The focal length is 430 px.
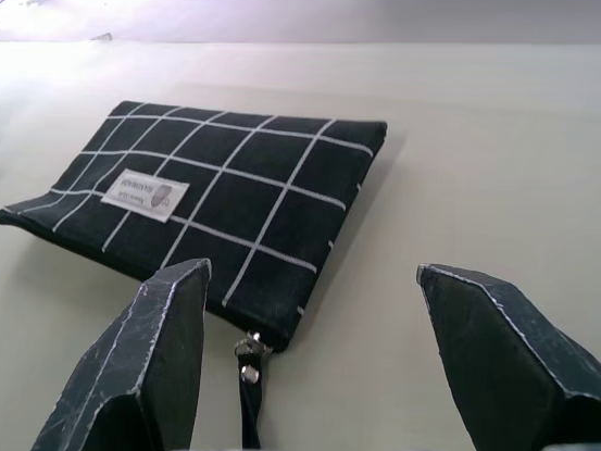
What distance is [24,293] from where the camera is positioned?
24.7 centimetres

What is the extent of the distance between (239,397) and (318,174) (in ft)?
0.351

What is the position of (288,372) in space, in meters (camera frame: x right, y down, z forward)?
(-0.005, 0.059, 0.171)

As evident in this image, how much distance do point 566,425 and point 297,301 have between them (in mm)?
125

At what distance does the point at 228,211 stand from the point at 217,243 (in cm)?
1.8

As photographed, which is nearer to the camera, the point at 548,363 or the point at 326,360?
the point at 548,363

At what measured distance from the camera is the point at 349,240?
0.205 metres

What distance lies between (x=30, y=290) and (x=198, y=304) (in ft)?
0.699

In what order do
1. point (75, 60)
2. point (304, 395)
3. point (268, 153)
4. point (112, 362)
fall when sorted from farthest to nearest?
point (75, 60) > point (268, 153) > point (304, 395) > point (112, 362)

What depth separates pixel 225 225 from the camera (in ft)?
0.674

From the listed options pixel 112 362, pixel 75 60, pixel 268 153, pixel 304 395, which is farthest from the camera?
pixel 75 60

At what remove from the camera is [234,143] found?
238mm

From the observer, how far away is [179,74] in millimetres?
368

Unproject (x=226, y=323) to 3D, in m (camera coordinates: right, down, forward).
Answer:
(-0.034, 0.045, 0.195)

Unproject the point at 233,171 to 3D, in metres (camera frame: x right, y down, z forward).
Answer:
(-0.035, -0.029, 0.225)

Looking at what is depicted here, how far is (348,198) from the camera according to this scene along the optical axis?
0.665ft

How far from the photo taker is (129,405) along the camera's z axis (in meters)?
0.056

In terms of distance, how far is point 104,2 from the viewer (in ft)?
1.830

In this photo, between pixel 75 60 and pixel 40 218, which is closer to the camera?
pixel 40 218

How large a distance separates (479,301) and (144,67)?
1.324 ft

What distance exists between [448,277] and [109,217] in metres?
0.199

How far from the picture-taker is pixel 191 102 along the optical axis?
32.8cm

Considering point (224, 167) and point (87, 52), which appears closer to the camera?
point (224, 167)
